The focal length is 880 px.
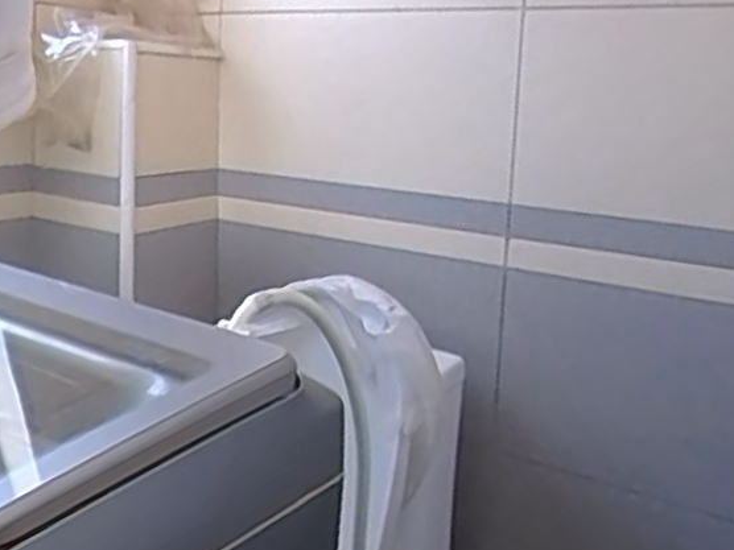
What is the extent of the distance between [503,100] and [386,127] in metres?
0.225

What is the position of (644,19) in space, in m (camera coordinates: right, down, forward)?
(0.396, -0.372, 1.283)

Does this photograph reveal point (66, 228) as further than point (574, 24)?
Yes

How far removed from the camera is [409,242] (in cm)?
150.4

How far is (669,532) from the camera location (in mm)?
1416

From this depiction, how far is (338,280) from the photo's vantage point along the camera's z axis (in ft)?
4.210

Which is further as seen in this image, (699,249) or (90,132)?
(90,132)

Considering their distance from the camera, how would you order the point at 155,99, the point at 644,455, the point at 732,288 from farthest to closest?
the point at 155,99 → the point at 644,455 → the point at 732,288

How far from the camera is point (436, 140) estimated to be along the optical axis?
1444 millimetres

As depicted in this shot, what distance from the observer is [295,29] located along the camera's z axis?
5.020 feet

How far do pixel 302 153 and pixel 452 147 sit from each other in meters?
0.288

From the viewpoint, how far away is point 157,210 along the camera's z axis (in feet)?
5.385

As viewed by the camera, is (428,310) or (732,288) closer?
(732,288)

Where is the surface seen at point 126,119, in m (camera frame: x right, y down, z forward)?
(-0.413, -0.268, 1.454)

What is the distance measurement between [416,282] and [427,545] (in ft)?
1.338

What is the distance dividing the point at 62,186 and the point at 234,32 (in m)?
0.424

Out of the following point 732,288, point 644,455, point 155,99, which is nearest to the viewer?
point 732,288

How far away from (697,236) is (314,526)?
0.783 meters

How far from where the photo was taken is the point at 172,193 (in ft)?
5.378

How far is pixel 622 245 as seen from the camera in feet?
4.399

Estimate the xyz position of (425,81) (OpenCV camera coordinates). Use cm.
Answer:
(9.4, -32.0, 143.3)

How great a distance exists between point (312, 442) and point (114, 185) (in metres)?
0.859

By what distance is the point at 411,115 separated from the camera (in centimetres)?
146.2
